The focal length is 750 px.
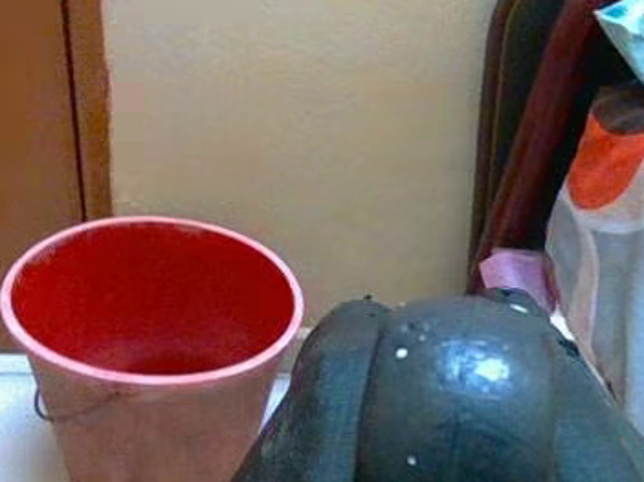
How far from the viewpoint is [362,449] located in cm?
6.0

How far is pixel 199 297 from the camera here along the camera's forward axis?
947 millimetres

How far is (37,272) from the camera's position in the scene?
0.84 meters

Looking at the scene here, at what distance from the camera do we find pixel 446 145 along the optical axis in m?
0.92

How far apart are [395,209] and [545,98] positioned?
0.27 m

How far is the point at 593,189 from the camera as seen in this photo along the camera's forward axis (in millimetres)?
698

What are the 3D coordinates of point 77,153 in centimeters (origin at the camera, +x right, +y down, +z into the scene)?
(-28.2, -10.2, 91.0)

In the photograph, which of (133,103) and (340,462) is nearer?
(340,462)

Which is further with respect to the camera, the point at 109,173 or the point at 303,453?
the point at 109,173

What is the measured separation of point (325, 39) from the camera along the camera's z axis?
2.772ft

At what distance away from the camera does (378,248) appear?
1.00m

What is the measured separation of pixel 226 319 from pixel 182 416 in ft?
0.66

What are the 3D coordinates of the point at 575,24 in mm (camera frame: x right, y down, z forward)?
(244, -207, 716)

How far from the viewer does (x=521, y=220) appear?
0.83 metres

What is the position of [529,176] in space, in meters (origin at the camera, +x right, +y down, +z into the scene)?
(0.226, -0.069, 0.807)

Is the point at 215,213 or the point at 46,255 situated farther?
the point at 215,213

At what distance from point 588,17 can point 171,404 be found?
0.54 metres

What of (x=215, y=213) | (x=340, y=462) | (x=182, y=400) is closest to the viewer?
(x=340, y=462)

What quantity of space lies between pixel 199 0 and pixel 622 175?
1.541ft

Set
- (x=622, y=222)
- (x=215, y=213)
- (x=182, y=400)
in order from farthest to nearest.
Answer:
(x=215, y=213), (x=182, y=400), (x=622, y=222)

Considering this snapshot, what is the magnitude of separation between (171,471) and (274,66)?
0.46m

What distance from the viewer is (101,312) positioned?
0.93m

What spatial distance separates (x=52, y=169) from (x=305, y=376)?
2.978 feet
